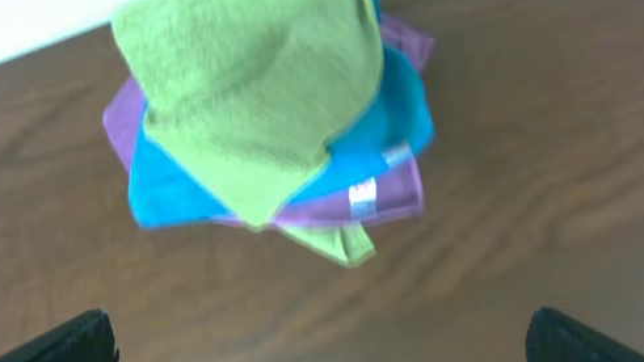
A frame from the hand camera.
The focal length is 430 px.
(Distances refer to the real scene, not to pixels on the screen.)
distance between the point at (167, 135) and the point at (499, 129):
10.2 in.
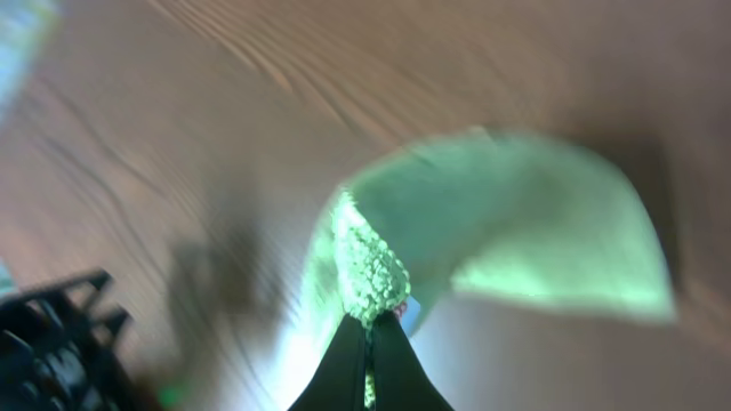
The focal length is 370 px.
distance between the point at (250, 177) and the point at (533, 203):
10.6 in.
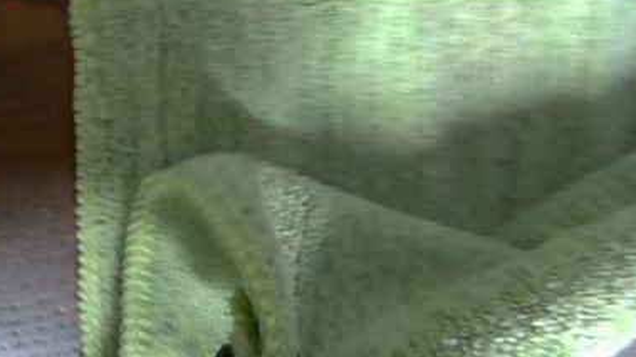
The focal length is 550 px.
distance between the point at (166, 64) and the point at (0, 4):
1.5 in.
